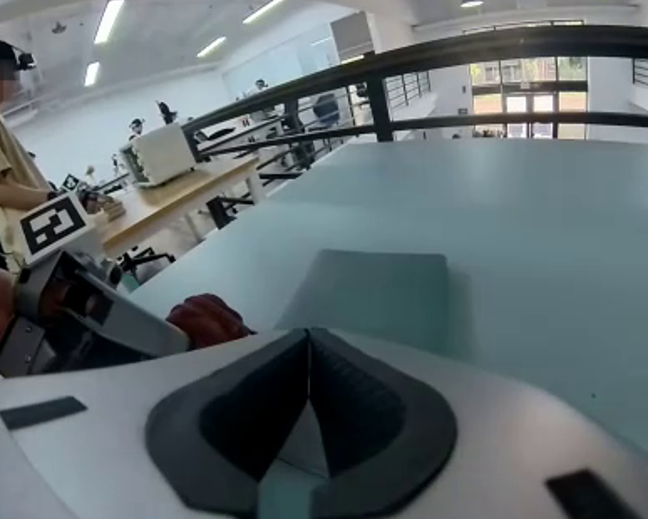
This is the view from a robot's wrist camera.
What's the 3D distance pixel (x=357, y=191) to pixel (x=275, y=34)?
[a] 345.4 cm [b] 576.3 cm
b
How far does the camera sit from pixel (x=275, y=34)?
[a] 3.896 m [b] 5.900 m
a
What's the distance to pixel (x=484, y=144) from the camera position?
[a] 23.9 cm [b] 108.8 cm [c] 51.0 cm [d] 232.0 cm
c
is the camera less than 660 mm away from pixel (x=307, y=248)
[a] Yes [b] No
a
